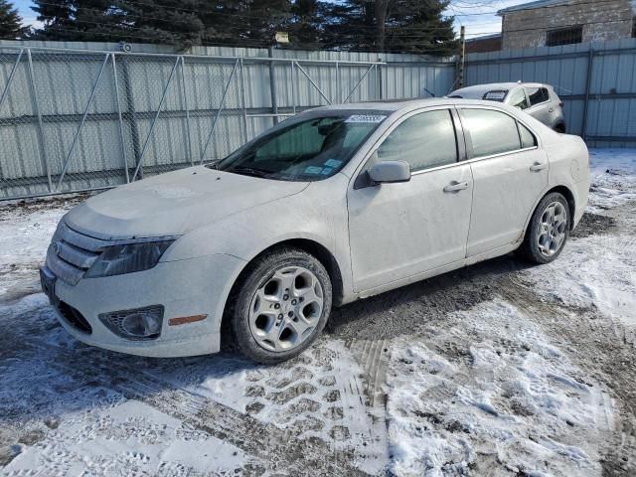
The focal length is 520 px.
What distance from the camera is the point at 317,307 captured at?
3.38 meters

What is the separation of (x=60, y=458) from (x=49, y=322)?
5.77ft

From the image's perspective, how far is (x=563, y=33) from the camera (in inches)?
846

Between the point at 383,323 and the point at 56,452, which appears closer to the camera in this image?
the point at 56,452

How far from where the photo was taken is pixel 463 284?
15.1 ft

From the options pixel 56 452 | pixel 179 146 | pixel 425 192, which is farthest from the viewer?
pixel 179 146

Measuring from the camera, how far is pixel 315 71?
1331cm

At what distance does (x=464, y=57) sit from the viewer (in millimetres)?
16828

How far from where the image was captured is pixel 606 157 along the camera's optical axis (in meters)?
12.6

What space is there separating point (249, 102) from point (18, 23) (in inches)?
795

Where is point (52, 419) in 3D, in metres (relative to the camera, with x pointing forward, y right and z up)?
(2.79, -1.42, -0.97)

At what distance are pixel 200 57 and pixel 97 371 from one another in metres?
8.78

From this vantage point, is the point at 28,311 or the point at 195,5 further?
the point at 195,5

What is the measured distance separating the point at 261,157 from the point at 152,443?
2273 mm

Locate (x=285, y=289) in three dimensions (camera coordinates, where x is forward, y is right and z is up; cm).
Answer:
(321, -20, -31)

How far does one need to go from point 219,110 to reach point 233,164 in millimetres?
7367

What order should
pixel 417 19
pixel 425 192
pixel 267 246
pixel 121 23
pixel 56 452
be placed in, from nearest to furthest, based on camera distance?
pixel 56 452 < pixel 267 246 < pixel 425 192 < pixel 121 23 < pixel 417 19

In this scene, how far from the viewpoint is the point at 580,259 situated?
16.9 feet

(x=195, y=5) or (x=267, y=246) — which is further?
(x=195, y=5)

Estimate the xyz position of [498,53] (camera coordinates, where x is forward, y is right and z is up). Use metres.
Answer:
(16.20, 5.58, 5.73)

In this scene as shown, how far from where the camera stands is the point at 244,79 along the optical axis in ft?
39.6

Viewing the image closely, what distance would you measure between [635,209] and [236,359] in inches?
253

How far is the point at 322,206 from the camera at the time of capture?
3320 millimetres
